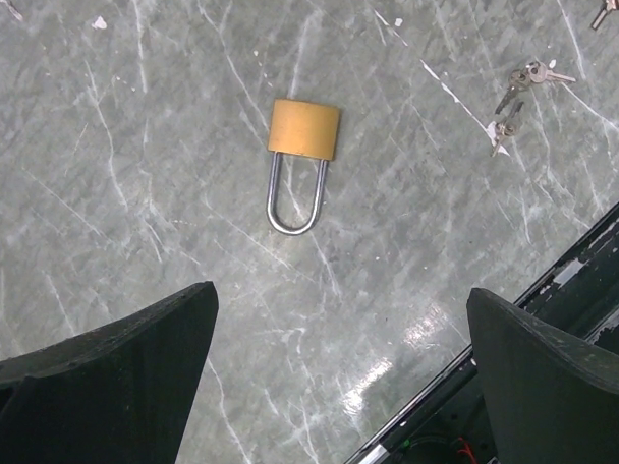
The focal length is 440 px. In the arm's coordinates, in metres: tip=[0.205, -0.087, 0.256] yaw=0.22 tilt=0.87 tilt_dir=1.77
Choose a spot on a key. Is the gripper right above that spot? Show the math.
Key: pixel (542, 75)
Where the gripper would land: (346, 257)
Offset right in the picture ≈ 0.172 m
Offset up in the picture ≈ 0.164 m
Picture right, in the arm's axes = (cos(yaw), sin(yaw)) = (cos(0.22), sin(0.22)) = (0.976, 0.218)
Picture up, in the arm's axes = (-sin(yaw), cos(yaw)) = (-0.218, 0.976)
Move = offset right · picture right + offset up · picture up = 0.172 · (0.976, 0.218) + 0.164 · (-0.218, 0.976) = (0.132, 0.198) m
Target = tip + move = (0.205, -0.087) + (0.132, 0.198) = (0.337, 0.111) m
Length of the move = √(0.132² + 0.198²) = 0.238 m
Lined up (within 0.02 m)? 0.238 ≥ 0.02, so no
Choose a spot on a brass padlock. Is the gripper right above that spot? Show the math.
Brass padlock: pixel (304, 123)
Where the gripper would land: (346, 257)
Offset right in the picture ≈ -0.036 m
Offset up in the picture ≈ 0.114 m
Picture right, in the arm's axes = (cos(yaw), sin(yaw)) = (cos(0.22), sin(0.22)) = (0.976, 0.218)
Picture up, in the arm's axes = (-sin(yaw), cos(yaw)) = (-0.218, 0.976)
Move = offset right · picture right + offset up · picture up = -0.036 · (0.976, 0.218) + 0.114 · (-0.218, 0.976) = (-0.060, 0.103) m
Target = tip + move = (0.205, -0.087) + (-0.060, 0.103) = (0.145, 0.016) m
Length of the move = √((-0.060)² + 0.103²) = 0.119 m
Lined up (within 0.02 m)? 0.119 ≥ 0.02, so no
